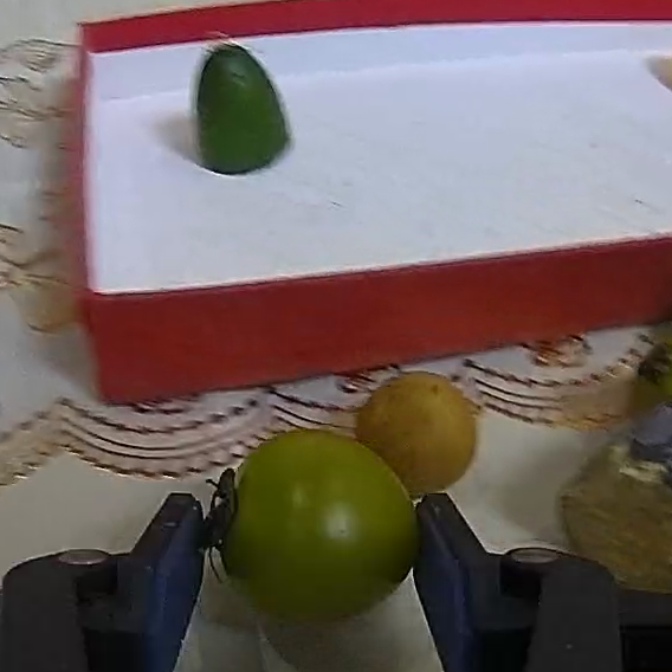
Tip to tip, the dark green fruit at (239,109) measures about 2 inches.
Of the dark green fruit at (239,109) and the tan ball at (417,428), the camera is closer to the tan ball.
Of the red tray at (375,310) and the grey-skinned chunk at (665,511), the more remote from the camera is the red tray.
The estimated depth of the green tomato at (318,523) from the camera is 5 inches.
